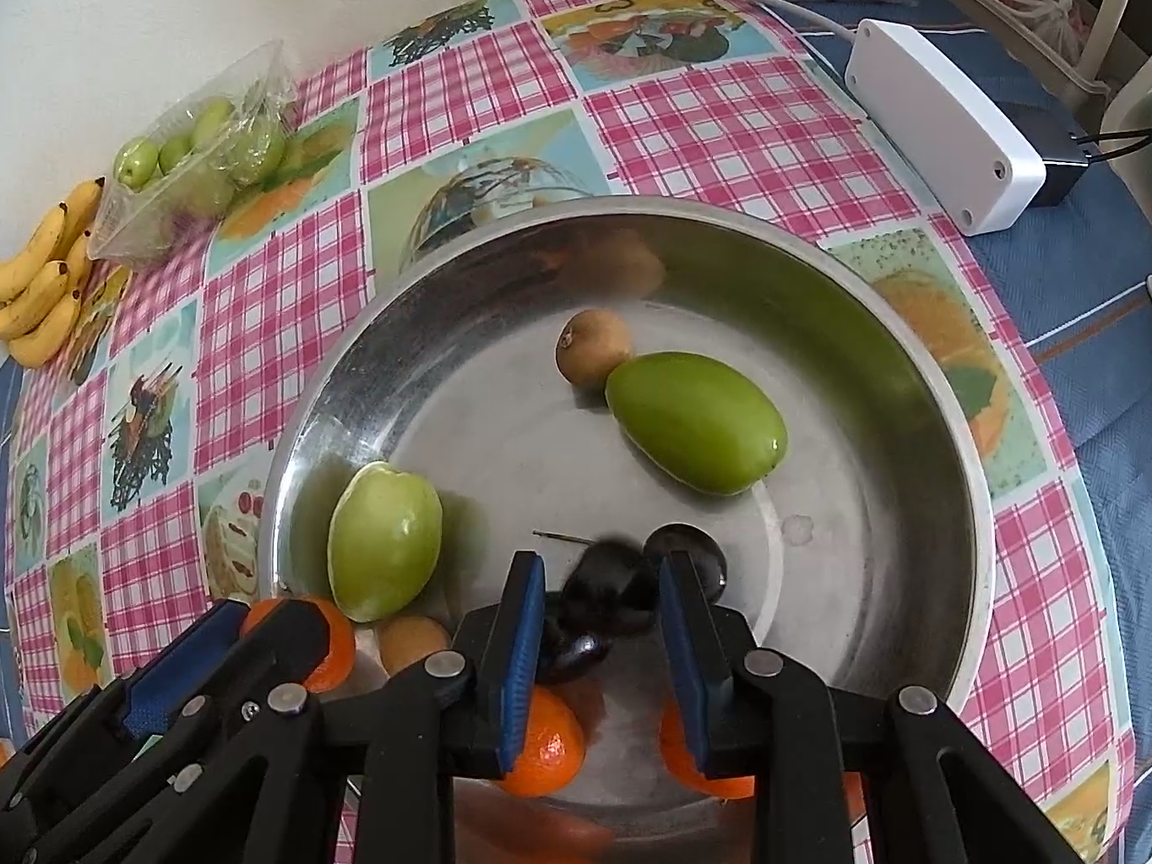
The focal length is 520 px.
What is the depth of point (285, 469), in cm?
15.9
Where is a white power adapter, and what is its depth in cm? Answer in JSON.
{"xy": [963, 145], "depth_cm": 15.2}
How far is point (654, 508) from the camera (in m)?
0.168
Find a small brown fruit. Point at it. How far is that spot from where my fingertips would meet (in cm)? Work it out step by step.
Where the fingertips would meet: pixel (601, 577), depth ≈ 12.9 cm
Small brown fruit: pixel (597, 339), depth ≈ 16.3 cm
Ahead = object depth − fingertip depth = 16.3 − 12.9 = 3.4 cm
Right of the fingertips ≈ -0.1 cm
Down from the fingertips ≈ -6.7 cm
Straight-line distance = √(ahead² + right² + down²) = √(3.4² + (-0.1)² + (-6.7)²) = 7.5 cm
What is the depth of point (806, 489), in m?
0.160
